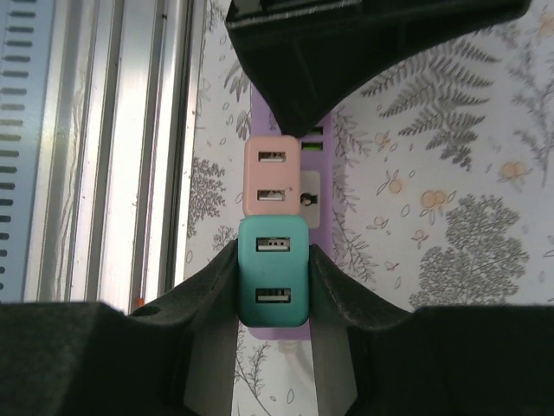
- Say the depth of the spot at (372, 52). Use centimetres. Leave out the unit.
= 14
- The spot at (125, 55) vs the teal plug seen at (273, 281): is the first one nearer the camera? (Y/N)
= N
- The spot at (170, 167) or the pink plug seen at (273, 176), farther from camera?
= spot at (170, 167)
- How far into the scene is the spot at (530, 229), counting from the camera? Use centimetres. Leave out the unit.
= 23
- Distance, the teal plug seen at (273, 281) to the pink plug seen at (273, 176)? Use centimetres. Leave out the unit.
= 5
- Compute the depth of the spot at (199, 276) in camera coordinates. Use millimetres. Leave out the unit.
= 101
